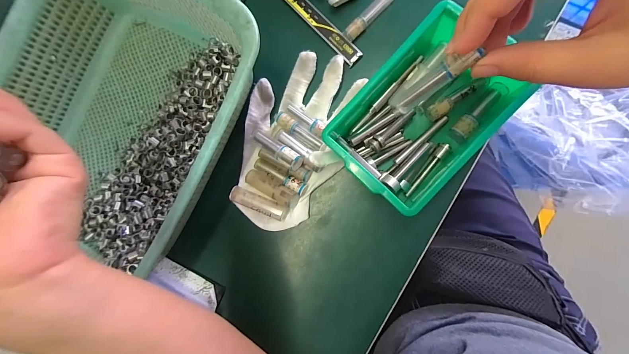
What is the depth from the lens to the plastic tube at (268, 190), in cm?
27.5
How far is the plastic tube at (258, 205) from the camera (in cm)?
27.7
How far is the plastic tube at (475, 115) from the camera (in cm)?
24.4
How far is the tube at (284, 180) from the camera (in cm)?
27.8
